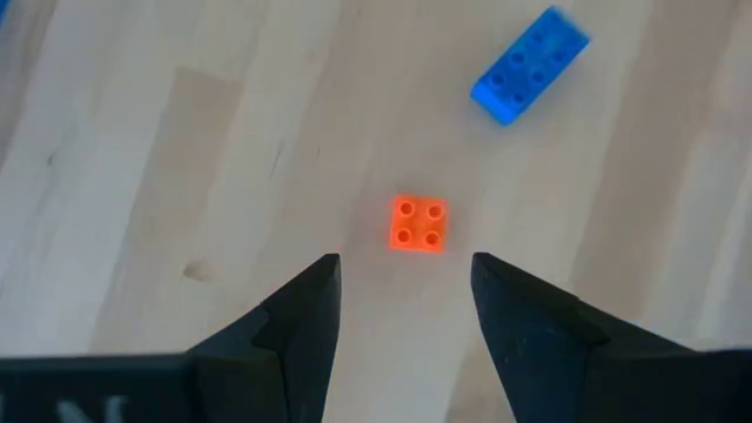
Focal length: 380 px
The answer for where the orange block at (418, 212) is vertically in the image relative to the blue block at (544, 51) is down.
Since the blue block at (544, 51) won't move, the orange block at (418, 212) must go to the right in the image to meet it.
